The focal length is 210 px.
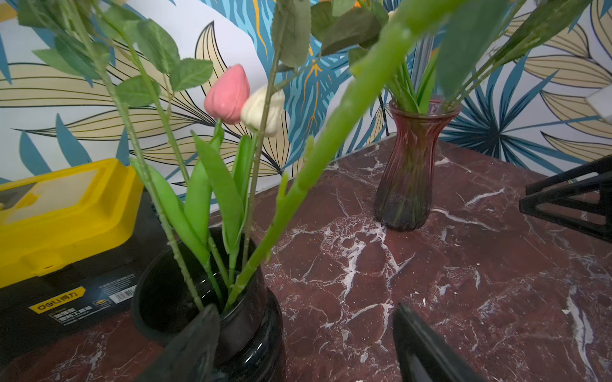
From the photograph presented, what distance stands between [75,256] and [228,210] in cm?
23.2

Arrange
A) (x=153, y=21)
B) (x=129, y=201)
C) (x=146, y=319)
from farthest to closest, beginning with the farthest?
1. (x=129, y=201)
2. (x=153, y=21)
3. (x=146, y=319)

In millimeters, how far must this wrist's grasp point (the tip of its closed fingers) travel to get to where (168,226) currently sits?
146

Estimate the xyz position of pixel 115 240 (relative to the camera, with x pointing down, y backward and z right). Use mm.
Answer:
(57, -260, -231)

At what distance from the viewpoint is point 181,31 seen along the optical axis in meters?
0.376

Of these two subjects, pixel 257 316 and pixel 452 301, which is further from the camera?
pixel 452 301

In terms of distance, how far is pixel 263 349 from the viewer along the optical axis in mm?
204

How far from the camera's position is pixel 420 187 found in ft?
1.221

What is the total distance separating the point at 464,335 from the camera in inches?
10.98

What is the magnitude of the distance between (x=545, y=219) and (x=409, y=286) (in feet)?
0.594

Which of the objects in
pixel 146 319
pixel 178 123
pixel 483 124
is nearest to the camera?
pixel 146 319

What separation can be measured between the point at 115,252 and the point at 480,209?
633 millimetres

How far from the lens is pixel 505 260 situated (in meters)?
0.358

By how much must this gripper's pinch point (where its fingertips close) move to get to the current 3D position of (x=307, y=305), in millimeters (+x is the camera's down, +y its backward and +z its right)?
(113, -229, 2)

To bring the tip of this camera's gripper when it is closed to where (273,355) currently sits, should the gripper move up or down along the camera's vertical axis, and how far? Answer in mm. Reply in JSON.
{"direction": "down", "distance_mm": 105}

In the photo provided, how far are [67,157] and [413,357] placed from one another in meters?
0.538

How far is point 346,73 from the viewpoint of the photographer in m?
0.596

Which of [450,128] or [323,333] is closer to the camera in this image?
[323,333]

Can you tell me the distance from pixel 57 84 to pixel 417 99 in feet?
1.767

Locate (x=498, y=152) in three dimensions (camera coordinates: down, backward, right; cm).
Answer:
(-10.5, -62.8, 56.4)

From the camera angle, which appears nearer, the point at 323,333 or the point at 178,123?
the point at 323,333

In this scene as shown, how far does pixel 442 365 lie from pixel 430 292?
31.8cm

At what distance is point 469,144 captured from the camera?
26.98 inches

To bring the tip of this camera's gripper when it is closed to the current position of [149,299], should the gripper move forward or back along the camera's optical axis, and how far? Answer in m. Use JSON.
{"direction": "forward", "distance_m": 0.067}

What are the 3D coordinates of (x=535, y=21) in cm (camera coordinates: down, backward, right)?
(-16.4, -22.1, 23.7)

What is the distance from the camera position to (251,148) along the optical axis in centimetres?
18.9

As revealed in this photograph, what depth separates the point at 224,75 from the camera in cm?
17.6
